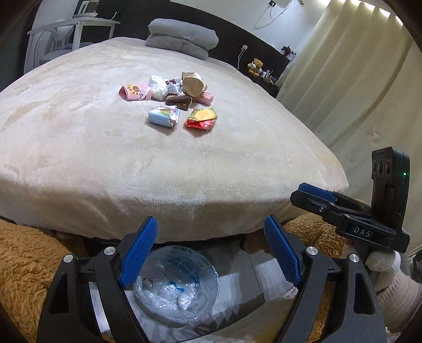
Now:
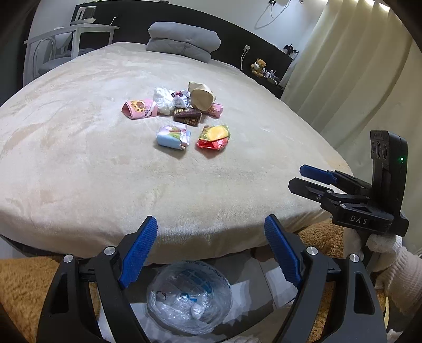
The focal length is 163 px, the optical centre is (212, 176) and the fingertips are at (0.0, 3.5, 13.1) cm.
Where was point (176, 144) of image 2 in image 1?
[165, 121]
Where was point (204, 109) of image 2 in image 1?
[195, 95]
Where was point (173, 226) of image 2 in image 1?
[157, 194]
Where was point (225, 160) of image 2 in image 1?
[211, 139]
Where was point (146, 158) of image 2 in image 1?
[137, 132]
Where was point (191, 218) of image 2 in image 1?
[175, 188]
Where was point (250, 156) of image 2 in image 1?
[236, 138]
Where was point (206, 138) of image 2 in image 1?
[194, 118]
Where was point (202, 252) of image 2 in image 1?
[186, 228]
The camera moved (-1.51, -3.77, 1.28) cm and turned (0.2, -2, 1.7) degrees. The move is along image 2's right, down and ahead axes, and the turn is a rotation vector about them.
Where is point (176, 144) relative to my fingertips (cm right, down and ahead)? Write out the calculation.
Match in image 1: (165, 121)
Lens distortion: too large to triangulate
Depth ≈ 23.0 cm
Right of the camera = (x - centre x) × depth / focal length = (176 - 212) × 23.0 / 163 = -5.1 cm
Down from the camera = (y - centre y) × depth / focal length = (144 - 176) × 23.0 / 163 = -4.5 cm
Offset = (right, down, depth) - fingertips = (-5.1, -4.5, 23.0) - (0.0, 3.5, 13.1) = (-5.1, -8.0, 9.9) cm
Is that point where the fingertips would close? no
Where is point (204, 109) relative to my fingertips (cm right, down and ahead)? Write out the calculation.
Match in image 1: (195, 95)
Lens distortion: too large to triangulate
Depth ≈ 31.3 cm
Right of the camera ≈ -1.5 cm
Down from the camera ≈ -13.6 cm
Offset = (right, down, depth) - fingertips = (-1.5, -13.6, 31.3) - (0.0, 3.5, 13.1) = (-1.5, -17.1, 18.2) cm
Is that point where the fingertips would close? no
